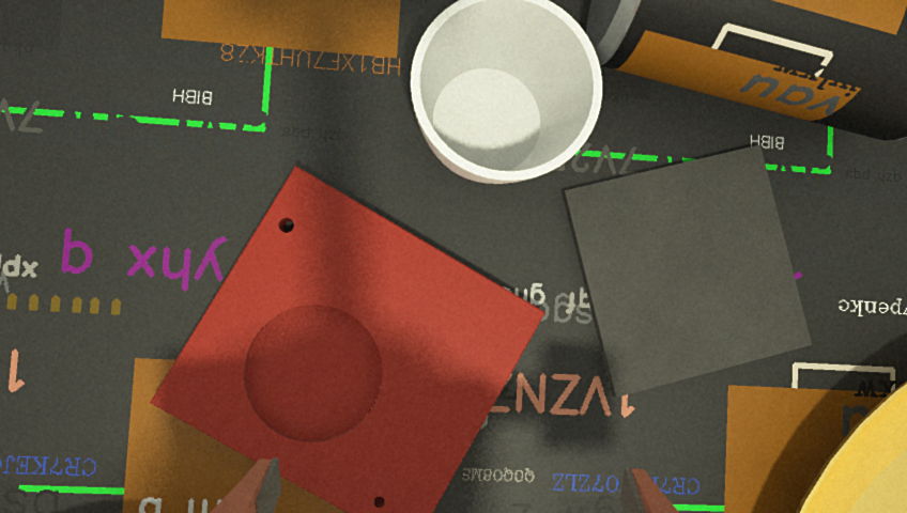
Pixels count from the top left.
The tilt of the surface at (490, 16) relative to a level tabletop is 83 degrees.
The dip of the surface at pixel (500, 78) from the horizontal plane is 0 degrees.
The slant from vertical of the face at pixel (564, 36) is 5 degrees.
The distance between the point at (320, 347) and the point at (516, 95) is 5 inches.
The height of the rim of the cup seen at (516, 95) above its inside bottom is 2 inches.
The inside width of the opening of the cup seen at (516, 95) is 2 inches.
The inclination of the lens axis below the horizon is 84 degrees.
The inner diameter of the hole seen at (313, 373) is 2 inches.
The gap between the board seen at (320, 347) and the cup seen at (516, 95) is 1 inch.
